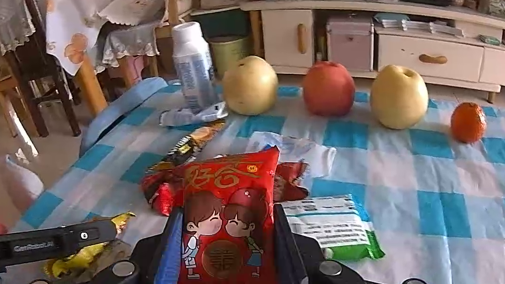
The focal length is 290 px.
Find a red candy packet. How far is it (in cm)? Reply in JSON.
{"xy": [227, 220], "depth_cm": 10.5}
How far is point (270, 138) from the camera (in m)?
0.313
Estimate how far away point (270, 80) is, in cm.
38.6
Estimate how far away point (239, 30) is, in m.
1.447
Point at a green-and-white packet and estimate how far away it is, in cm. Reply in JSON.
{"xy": [333, 230], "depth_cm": 20.8}
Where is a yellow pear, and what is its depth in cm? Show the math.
Pixel: (250, 86)
Endpoints: (250, 55), (250, 115)
Span in pixels = 115 - 55 = 60 px
Actual span: about 8.3 cm
Distance = focal length * actual span / span in pixels = 290 * 8.3 / 60 = 40.1 cm
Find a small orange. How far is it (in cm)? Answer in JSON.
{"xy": [468, 124], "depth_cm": 26.8}
